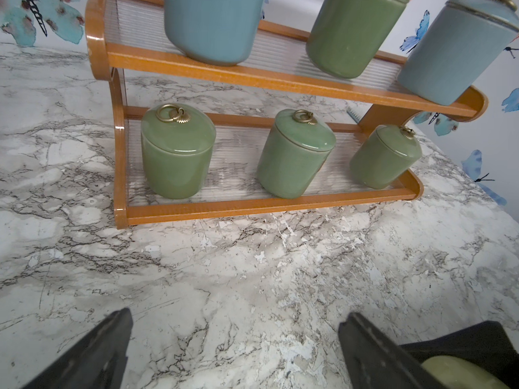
1. Would the horizontal pixel coordinate of the centre be smaller than that of the green canister @ (389, 151)? Format: JSON
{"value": "yes"}
2. With pixel rows counted downward from the top edge, which has the smaller row number, the blue canister @ (475, 25) or the green canister @ (389, 151)? Format: JSON
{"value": "the blue canister"}
3. If this image were mirrored left-to-right, would the blue canister @ (475, 25) then be to the left or right of the green canister @ (389, 151)? Format: JSON
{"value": "left"}
4. A crop window starts centred on the image; to bring it closer to the blue canister @ (475, 25), should it slide left or right? Format: JSON
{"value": "right"}
